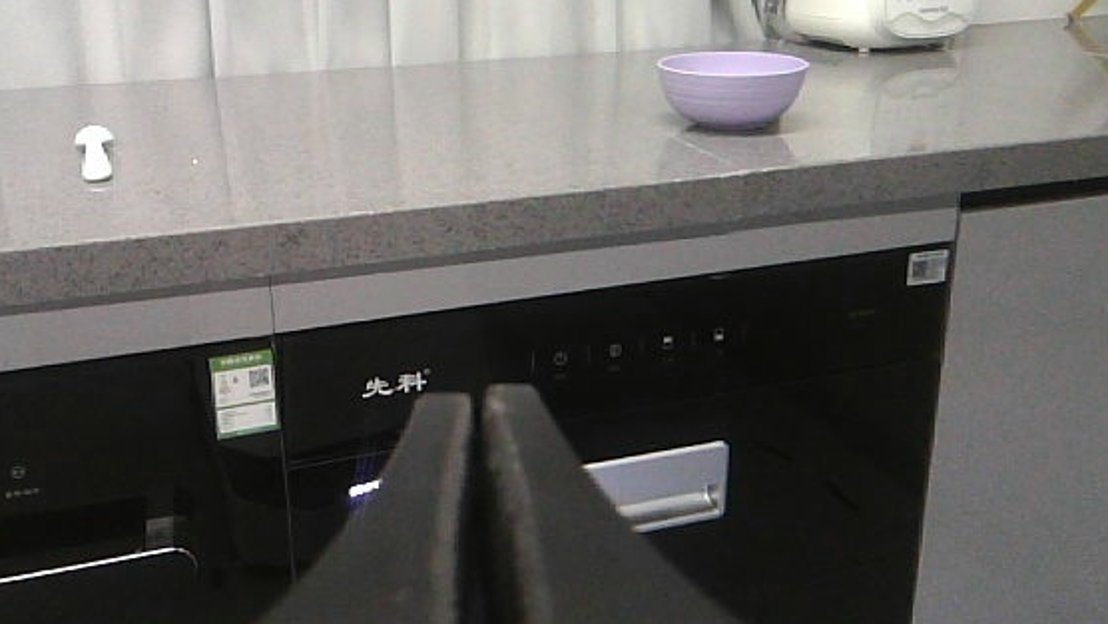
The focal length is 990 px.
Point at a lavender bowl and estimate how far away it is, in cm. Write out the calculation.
Location: (724, 88)
Edges: (664, 90), (798, 90)
Span in the image = 798 - 664 = 134 px
Actual span ≈ 11.4 cm
Distance from the camera = focal length × actual span / span in the image = 990 × 11.4 / 134 = 84.2 cm
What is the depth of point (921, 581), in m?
0.966
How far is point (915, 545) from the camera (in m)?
0.951
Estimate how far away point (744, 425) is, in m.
0.856
